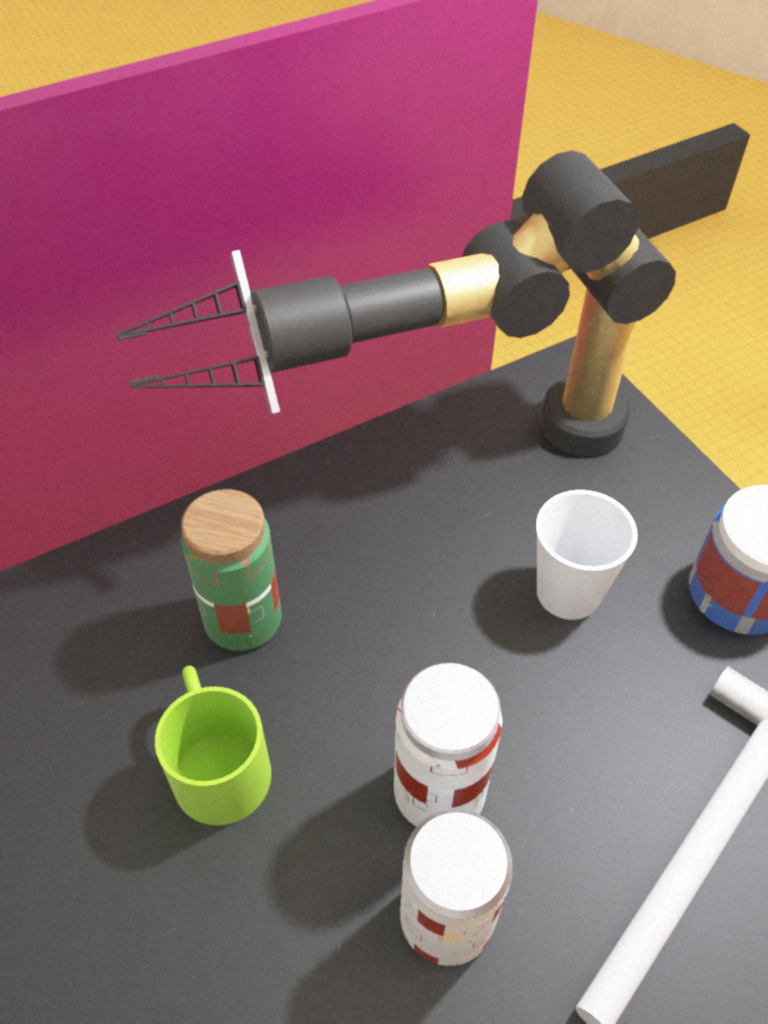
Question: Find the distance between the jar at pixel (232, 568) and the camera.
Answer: Close to 712 mm.

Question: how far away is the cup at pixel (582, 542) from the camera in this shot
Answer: Approximately 836 mm.

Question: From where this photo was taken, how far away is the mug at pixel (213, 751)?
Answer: About 750 mm.

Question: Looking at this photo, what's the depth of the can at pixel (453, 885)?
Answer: 574 mm from the camera.

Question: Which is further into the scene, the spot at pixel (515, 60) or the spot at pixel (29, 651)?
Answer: The spot at pixel (515, 60) is further.

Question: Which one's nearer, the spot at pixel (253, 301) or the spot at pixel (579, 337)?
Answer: The spot at pixel (253, 301).

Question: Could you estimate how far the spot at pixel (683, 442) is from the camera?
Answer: 957 mm or so.

